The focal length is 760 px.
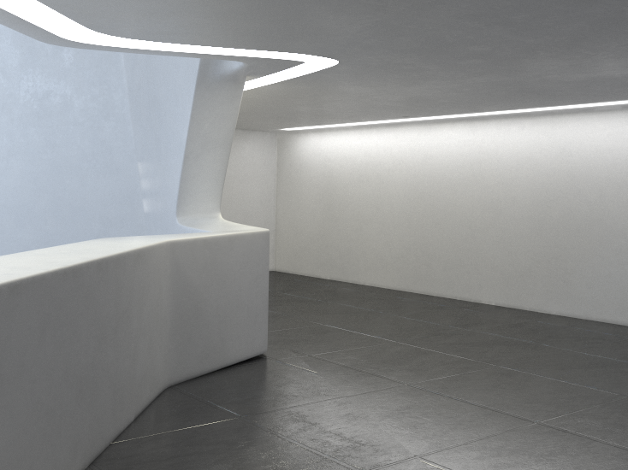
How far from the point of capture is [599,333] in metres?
12.8

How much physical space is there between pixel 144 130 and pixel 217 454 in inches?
316

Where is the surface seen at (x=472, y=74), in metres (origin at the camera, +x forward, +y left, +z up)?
(10.18, -2.13, 2.15)

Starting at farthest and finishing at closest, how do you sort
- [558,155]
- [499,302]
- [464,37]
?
[499,302] → [558,155] → [464,37]

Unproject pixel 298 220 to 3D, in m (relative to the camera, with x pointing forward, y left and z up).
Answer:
(20.35, 0.43, 0.41)

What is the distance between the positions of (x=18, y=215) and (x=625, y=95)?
11503 mm

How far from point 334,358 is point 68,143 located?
24.6 ft

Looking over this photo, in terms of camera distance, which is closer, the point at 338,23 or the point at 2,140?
the point at 338,23

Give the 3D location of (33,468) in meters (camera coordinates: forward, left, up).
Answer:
(5.09, 1.88, -1.57)

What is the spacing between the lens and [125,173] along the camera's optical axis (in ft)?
46.2

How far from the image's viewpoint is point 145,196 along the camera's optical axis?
13756mm

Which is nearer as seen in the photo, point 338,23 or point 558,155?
point 338,23

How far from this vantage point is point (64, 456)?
5632 millimetres

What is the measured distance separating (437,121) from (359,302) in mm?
4355

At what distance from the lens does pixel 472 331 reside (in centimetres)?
1269

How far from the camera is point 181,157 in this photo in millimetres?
11521

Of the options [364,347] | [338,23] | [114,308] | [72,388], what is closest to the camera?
[72,388]

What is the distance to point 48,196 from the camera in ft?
48.9

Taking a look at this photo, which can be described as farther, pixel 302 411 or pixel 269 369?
pixel 269 369

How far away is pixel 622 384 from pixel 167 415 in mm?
5505

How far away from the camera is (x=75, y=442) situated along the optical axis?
19.2 ft

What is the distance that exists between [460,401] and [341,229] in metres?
10.9

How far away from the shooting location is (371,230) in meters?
18.3
